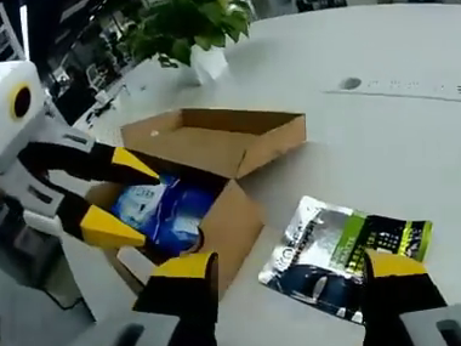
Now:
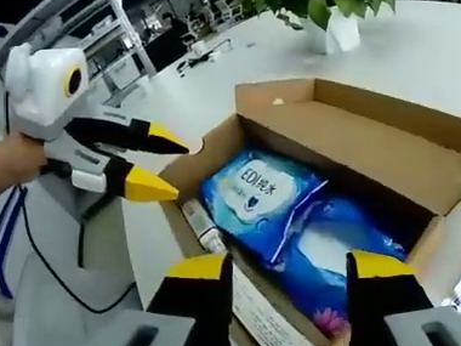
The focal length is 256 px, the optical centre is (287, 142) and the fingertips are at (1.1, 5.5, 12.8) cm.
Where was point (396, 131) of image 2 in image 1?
[238, 135]
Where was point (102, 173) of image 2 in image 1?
[55, 214]
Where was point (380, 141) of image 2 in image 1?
[225, 145]
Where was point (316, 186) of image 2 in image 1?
[173, 184]
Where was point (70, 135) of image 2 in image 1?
[24, 165]
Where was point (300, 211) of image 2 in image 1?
[167, 203]
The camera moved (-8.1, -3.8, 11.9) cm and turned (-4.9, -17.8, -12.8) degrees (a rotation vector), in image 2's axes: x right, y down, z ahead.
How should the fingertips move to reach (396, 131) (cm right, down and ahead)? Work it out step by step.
Match in image 1: (238, 135)
Lens distortion: too large to triangulate
Depth by eye ≈ 30.9 cm
Right of the camera ≈ 14.1 cm
Down from the camera ≈ -1.4 cm
Offset = (right, down, depth) - fingertips = (14.1, -1.4, 30.9) - (1.1, 5.5, 12.8) = (13.0, -6.9, 18.1) cm
Is that point where the fingertips would close? no
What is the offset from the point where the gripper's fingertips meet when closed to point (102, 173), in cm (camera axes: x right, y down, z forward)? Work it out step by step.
Match in image 1: (55, 214)
Lens distortion: too large to triangulate
Depth by eye ≈ 16.5 cm
Right of the camera ≈ -14.8 cm
Down from the camera ≈ 2.5 cm
Offset = (right, down, depth) - fingertips = (-14.8, 2.5, 16.5) - (1.1, 5.5, 12.8) = (-15.9, -3.0, 3.7) cm
Is that point where the fingertips would close? no
